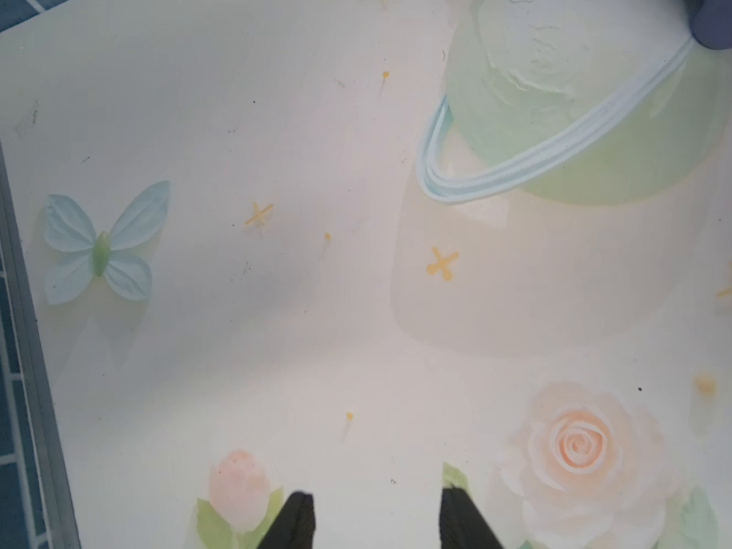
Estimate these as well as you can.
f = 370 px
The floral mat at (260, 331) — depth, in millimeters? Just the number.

261

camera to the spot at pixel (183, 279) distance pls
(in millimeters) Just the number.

278

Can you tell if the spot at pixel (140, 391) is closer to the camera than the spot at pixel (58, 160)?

yes

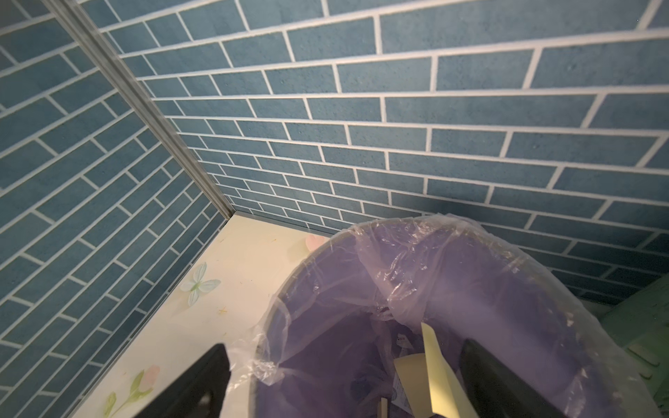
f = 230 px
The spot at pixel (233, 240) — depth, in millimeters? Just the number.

690

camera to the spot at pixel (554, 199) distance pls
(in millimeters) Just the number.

319

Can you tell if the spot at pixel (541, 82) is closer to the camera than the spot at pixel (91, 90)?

yes

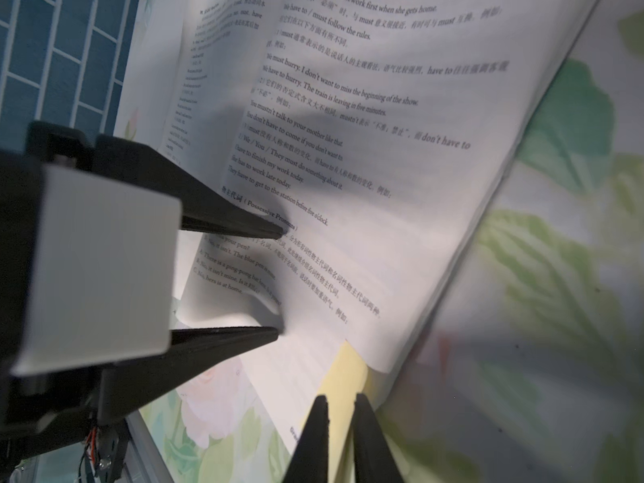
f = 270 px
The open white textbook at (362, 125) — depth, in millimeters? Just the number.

140

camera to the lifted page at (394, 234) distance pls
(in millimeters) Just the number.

122

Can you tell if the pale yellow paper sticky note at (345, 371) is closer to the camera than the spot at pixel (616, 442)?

no

